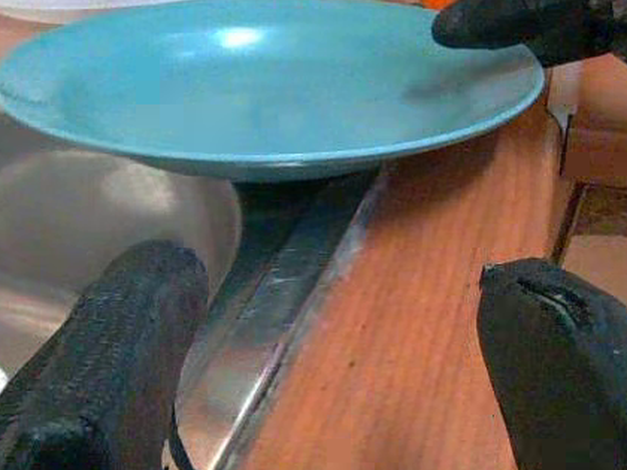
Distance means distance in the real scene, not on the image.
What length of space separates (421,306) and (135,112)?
161 mm

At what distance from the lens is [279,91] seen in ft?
1.002

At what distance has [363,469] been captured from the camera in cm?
14.8

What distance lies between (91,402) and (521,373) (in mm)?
59

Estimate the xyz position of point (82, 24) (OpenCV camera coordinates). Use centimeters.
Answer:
(-11.5, -10.5, 29.2)

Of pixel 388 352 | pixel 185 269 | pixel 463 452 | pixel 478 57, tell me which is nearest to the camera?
pixel 185 269

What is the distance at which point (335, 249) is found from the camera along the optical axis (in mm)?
212

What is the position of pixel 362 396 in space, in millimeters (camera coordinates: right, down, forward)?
(13, 44, 166)

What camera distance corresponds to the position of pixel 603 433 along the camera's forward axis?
6.7cm

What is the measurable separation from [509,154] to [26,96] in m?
0.207

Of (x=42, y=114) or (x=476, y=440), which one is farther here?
(x=42, y=114)

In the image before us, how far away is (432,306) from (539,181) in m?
0.095

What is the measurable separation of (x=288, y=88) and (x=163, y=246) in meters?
0.226

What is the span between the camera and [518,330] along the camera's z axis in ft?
0.289

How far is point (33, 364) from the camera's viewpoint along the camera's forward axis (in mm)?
66

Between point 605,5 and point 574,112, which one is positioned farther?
point 574,112

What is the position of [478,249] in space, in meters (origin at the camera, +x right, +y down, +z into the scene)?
(0.059, 0.005, 0.218)

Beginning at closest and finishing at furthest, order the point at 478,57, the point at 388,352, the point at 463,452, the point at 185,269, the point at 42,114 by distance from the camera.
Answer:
the point at 185,269 < the point at 463,452 < the point at 388,352 < the point at 42,114 < the point at 478,57

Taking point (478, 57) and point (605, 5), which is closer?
point (605, 5)

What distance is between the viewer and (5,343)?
1.247 feet

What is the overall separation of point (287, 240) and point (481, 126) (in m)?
0.077

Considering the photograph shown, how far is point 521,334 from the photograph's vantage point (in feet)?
0.285

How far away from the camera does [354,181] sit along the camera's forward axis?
241 millimetres
